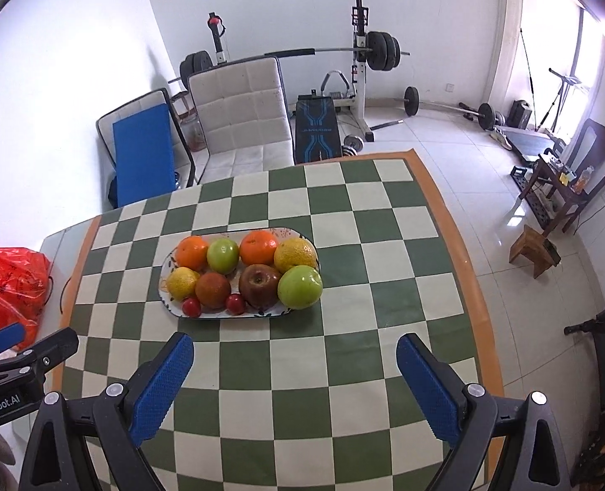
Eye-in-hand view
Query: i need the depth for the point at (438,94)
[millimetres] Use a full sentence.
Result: From the viewpoint of this photo, the point at (438,94) is 1954 millimetres away.
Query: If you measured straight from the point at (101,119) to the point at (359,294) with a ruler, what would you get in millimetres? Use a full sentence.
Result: In the real scene, the point at (101,119) and the point at (359,294) are separated by 1307 millimetres, point to point.
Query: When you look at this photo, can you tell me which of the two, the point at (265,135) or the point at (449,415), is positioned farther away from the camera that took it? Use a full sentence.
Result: Given the point at (265,135) and the point at (449,415), the farther one from the lens is the point at (265,135).
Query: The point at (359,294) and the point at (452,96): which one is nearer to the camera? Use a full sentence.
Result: In this photo, of the point at (359,294) and the point at (452,96), the one closer to the camera is the point at (359,294).
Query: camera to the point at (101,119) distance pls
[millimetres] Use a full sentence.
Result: From the look of it, the point at (101,119) is 826 millimetres from the camera.
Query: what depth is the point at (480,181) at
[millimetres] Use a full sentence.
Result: From the look of it, the point at (480,181) is 1513 millimetres from the camera.
